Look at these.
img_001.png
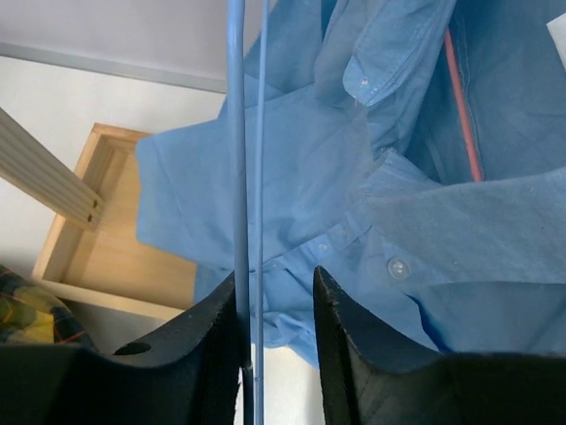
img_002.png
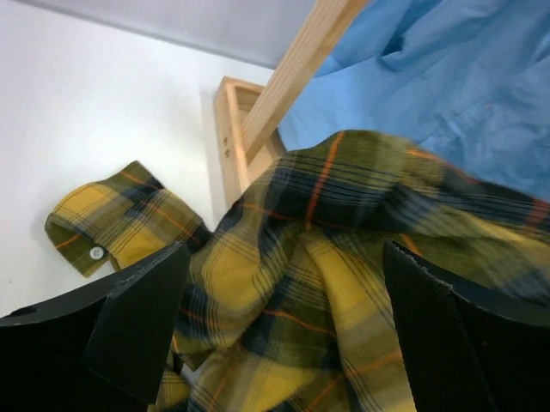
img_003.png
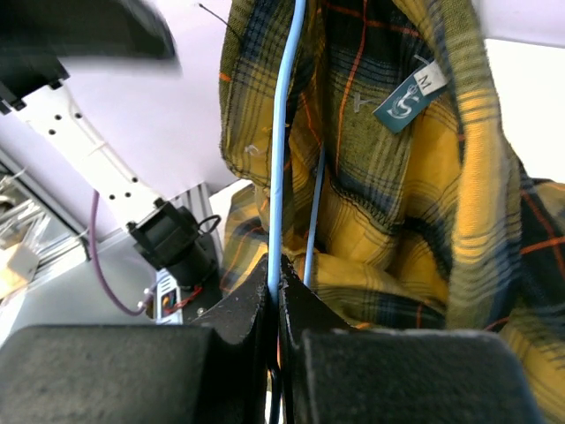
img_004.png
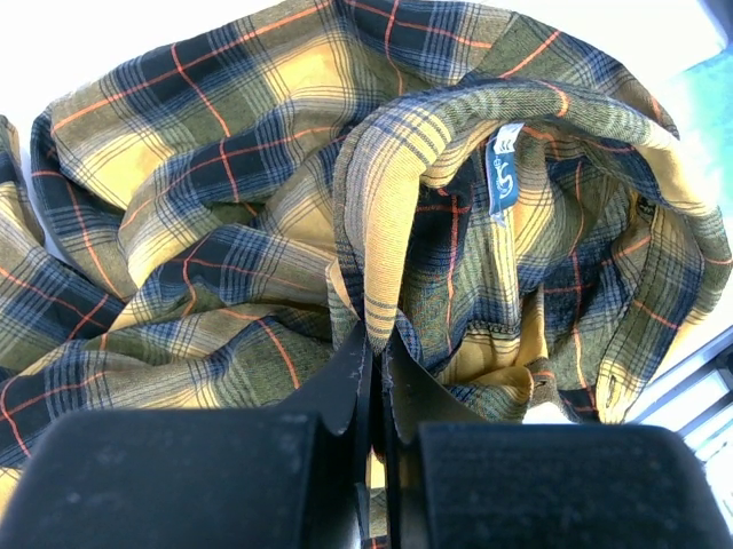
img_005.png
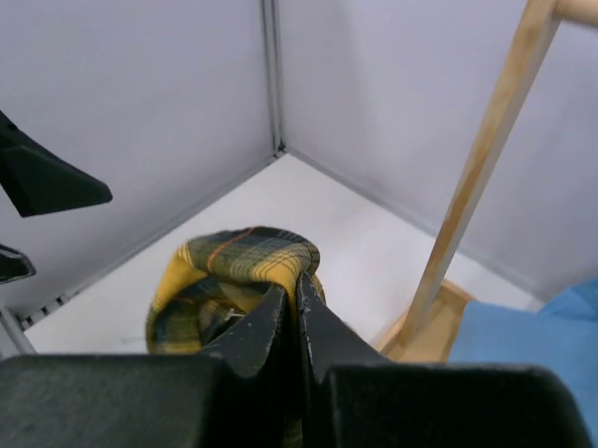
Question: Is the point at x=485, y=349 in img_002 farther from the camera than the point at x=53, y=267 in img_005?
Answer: No

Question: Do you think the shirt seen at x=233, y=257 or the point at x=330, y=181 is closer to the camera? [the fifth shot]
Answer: shirt seen at x=233, y=257

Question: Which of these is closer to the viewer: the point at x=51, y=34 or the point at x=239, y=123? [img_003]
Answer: point at x=51, y=34

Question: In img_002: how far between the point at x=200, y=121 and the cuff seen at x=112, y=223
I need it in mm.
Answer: 239

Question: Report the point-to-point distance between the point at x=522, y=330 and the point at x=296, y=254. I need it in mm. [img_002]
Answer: 166

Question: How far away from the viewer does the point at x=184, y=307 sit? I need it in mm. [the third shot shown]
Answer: 519

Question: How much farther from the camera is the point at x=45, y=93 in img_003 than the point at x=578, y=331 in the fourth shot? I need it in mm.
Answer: 148

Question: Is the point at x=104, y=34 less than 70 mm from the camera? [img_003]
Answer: No

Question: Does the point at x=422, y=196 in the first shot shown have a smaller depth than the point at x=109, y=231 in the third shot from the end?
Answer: Yes

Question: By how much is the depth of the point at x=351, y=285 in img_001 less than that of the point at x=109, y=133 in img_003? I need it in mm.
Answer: 224

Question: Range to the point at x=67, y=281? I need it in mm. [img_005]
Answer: 823

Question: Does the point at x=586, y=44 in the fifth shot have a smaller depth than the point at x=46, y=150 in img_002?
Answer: No

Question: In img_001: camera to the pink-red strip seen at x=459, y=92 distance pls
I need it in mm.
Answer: 203

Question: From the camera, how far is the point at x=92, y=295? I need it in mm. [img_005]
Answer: 771

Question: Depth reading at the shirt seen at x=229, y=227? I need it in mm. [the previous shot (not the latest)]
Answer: 261

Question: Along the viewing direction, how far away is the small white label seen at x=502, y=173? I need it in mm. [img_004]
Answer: 169

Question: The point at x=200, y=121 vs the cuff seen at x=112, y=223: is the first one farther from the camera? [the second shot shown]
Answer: Yes

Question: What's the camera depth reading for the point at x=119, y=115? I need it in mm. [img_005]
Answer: 720

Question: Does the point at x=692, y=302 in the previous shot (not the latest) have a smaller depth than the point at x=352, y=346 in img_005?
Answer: No

